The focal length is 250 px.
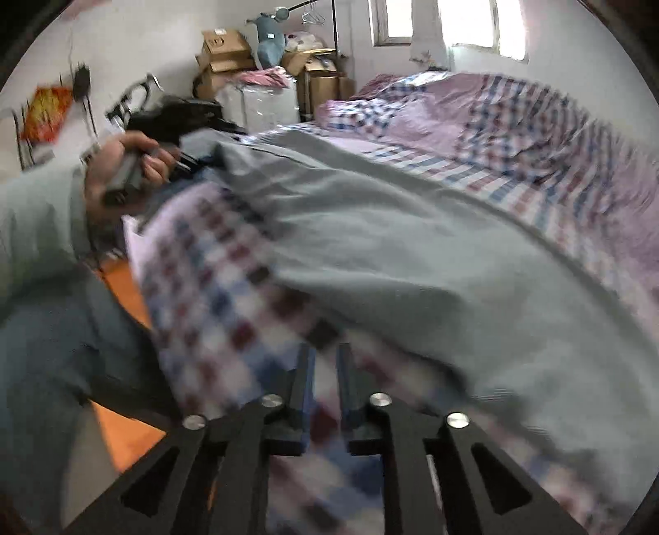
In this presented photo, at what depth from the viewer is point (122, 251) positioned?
1.275 meters

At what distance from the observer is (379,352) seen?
0.180 m

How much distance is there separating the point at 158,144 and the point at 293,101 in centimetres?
133.8

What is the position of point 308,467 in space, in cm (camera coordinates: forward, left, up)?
(13.4, 1.0, -11.8)

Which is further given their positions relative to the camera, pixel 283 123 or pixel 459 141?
pixel 283 123

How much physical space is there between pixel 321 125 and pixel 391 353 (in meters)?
0.917

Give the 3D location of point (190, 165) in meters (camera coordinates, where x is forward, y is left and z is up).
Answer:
(0.319, 0.207, 0.185)

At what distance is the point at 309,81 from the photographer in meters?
1.167

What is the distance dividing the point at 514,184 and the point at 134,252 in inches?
34.11

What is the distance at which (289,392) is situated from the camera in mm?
84

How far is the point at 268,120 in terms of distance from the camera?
3.866ft

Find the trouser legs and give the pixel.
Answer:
(412, 247)

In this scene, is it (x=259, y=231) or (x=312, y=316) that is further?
(x=259, y=231)

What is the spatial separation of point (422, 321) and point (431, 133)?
66.9 centimetres

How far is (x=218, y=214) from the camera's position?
0.356 meters

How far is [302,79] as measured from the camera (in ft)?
3.766

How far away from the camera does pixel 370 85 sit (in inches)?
38.44
